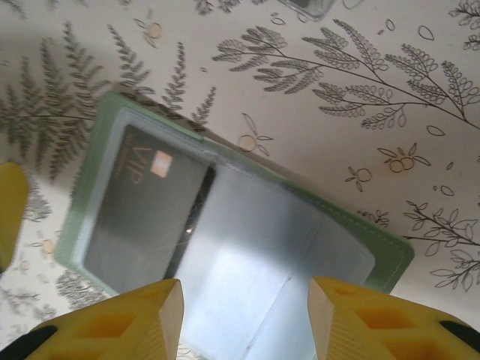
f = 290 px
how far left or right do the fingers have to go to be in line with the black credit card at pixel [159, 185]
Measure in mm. 43 to the left
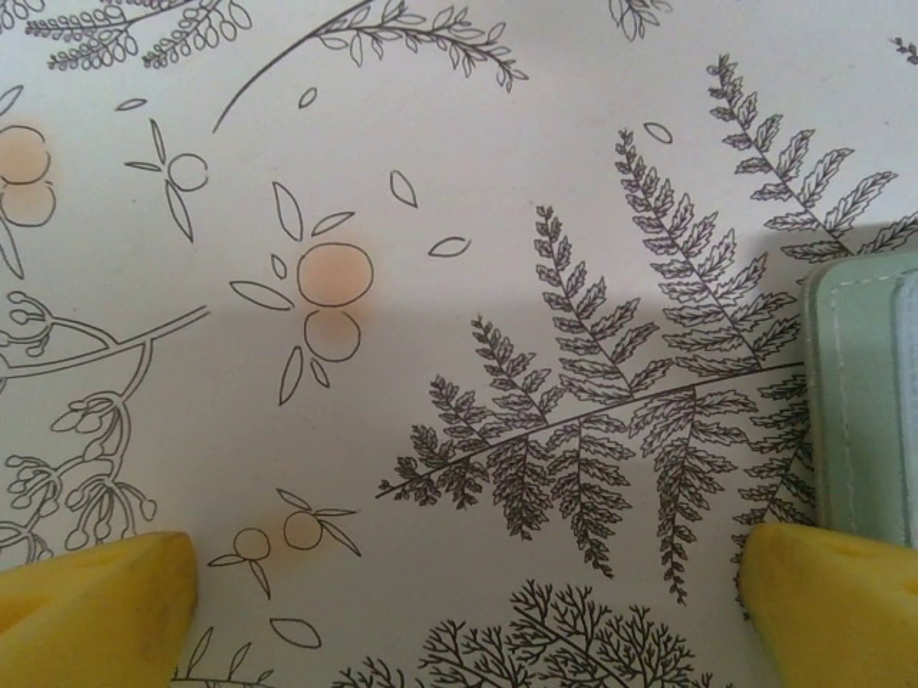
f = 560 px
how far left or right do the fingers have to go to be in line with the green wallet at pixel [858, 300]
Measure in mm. 62 to the right
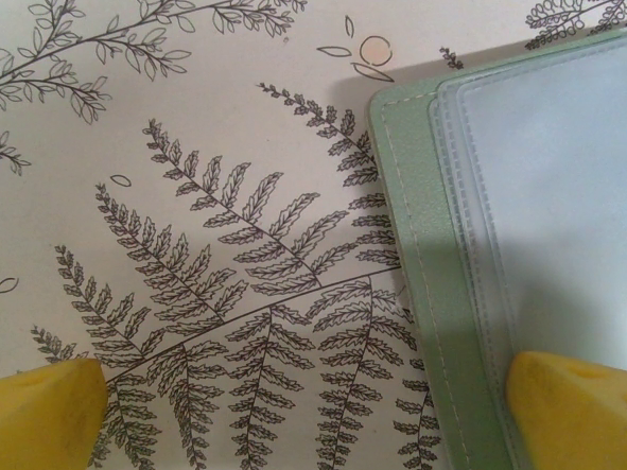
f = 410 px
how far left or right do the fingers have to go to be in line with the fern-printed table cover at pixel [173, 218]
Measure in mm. 32 to the left
